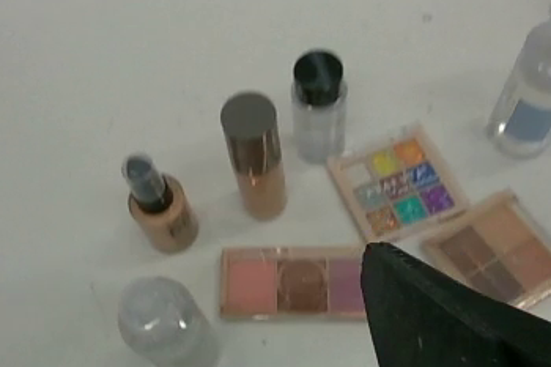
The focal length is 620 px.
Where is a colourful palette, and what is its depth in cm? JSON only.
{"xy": [400, 181], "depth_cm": 41.2}
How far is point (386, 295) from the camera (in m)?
0.131
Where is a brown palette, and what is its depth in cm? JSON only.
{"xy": [498, 248], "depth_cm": 38.1}
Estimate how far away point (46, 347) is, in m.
0.409
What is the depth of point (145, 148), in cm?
46.4
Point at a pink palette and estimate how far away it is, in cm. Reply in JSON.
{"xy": [290, 282], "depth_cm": 39.4}
